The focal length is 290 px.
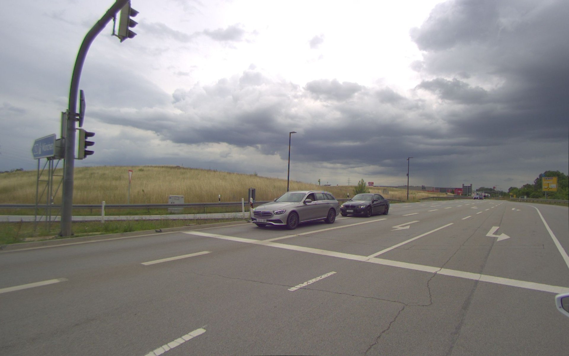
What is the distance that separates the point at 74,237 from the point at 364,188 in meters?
36.1

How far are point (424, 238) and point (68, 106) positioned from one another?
39.0ft

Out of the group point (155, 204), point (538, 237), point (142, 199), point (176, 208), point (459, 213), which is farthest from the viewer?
point (142, 199)

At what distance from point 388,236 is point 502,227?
6.06m

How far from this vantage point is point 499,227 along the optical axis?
11519 millimetres

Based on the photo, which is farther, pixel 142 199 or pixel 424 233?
pixel 142 199

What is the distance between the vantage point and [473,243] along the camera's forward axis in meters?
8.21

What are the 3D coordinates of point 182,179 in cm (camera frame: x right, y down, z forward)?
(-1268, -6, 3544)

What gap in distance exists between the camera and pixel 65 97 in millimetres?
9190

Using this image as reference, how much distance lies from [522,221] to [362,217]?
7603 mm

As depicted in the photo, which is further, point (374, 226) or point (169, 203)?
point (169, 203)

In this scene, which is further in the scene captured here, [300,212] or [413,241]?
[300,212]

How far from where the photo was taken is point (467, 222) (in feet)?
44.3

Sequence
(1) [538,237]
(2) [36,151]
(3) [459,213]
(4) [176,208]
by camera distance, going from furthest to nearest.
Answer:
(4) [176,208] > (3) [459,213] > (2) [36,151] > (1) [538,237]

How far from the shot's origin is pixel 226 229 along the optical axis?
35.1 feet

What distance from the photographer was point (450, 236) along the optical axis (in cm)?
920

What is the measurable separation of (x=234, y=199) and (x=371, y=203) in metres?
11.2

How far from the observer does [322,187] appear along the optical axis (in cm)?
4100

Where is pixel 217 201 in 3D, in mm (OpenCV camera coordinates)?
(-5473, 1634, 23076)

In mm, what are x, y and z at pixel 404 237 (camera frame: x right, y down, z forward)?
(3648, 1706, 9008)

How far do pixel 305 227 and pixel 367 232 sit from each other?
232 centimetres

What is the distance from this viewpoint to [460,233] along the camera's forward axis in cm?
1019

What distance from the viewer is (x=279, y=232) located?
9886mm
